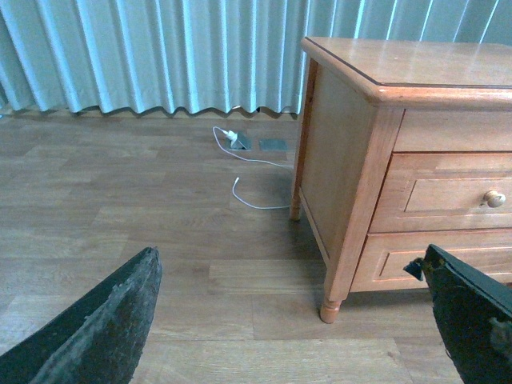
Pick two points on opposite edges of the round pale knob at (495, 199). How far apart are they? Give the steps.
Real span ~ 2.9 cm
Endpoints: (488, 192), (501, 205)
Apparent span = sqrt((501 - 488)**2 + (205 - 192)**2) = 18 px
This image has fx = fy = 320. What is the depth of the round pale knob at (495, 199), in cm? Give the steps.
Distance = focal length * real span / apparent span = 320 * 2.9 / 18 = 51.6 cm
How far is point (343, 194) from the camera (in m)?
0.526
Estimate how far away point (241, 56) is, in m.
1.559
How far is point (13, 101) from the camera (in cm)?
158.6
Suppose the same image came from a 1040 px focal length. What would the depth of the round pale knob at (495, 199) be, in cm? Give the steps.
Distance = focal length * real span / apparent span = 1040 * 2.9 / 18 = 167.6 cm
